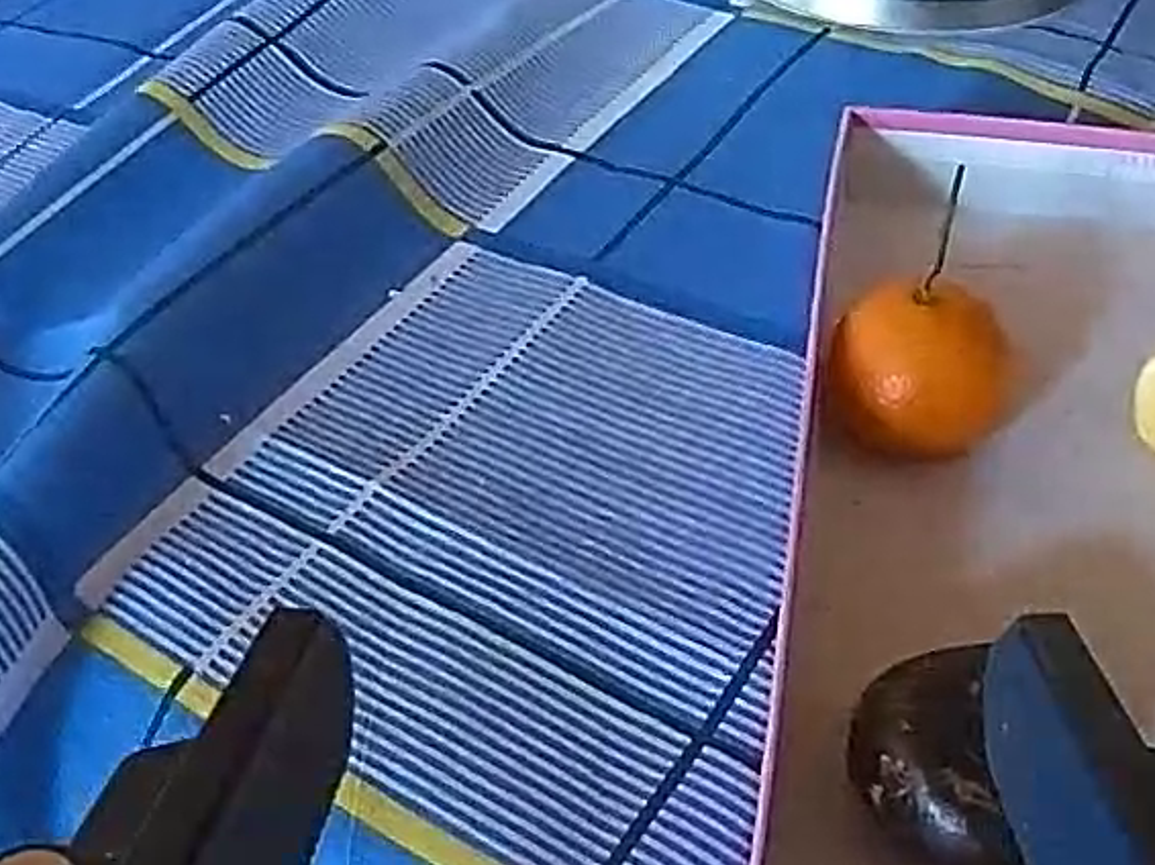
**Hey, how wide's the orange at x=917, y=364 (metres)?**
0.041 metres

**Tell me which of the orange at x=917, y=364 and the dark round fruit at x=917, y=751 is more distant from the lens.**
the orange

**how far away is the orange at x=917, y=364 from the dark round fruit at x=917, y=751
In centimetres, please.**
9.4 centimetres

